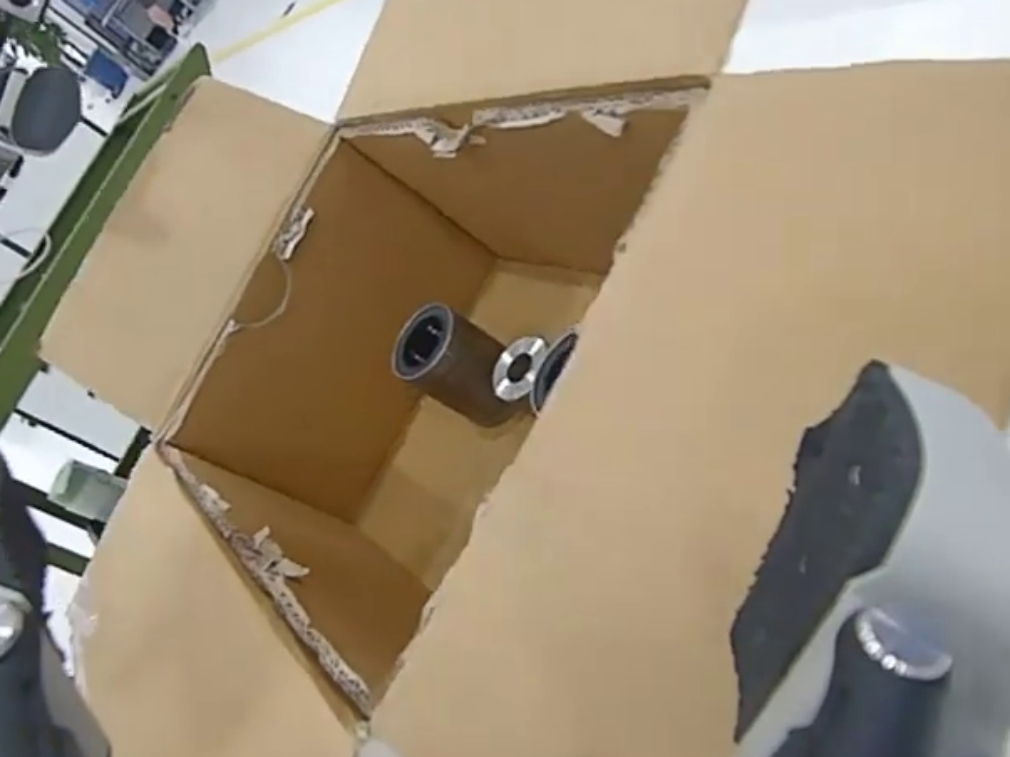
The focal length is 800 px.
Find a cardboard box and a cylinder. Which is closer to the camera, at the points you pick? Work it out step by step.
Cardboard box: pixel (347, 486), depth ≈ 56.2 cm
Cylinder: pixel (443, 350), depth ≈ 45.6 cm
Comparison: 45.6 < 56.2
Closer to the camera: cylinder
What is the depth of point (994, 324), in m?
0.153
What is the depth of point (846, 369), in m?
0.173
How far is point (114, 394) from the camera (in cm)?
50.7
